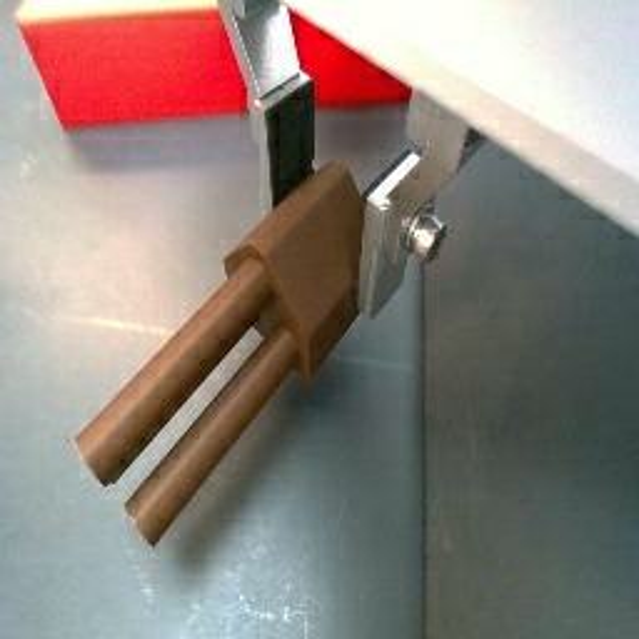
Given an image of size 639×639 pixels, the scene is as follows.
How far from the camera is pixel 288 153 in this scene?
0.135m

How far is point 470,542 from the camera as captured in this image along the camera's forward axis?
0.371 feet

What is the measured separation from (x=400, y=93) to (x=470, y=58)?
0.211 meters

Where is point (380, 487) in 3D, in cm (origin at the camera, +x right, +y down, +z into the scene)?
(2.5, 4.6, 14.1)

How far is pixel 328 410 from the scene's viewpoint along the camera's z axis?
0.510 ft

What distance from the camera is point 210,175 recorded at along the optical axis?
224 mm

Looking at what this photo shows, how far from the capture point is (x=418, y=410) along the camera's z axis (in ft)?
0.509

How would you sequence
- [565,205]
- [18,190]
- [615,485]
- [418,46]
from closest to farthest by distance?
[418,46], [615,485], [565,205], [18,190]

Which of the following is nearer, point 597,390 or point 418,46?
point 418,46

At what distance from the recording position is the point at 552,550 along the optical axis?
0.316 feet

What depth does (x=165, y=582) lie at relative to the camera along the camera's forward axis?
12.7 cm

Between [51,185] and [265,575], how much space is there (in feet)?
0.670

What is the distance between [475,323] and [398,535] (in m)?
0.064

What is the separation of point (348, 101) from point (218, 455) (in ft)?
0.669

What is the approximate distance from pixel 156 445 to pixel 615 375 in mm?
149

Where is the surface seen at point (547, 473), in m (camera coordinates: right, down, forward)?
(0.063, 0.031, 0.104)

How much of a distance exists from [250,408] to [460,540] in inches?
2.74

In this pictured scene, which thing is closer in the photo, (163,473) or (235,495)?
(163,473)

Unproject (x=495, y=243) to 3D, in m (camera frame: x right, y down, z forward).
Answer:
(0.071, -0.022, 0.151)

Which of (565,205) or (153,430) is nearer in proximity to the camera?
(153,430)

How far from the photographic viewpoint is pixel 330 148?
0.771ft

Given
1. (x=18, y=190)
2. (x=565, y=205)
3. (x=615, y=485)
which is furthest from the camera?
(x=18, y=190)

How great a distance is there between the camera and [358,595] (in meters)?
0.125
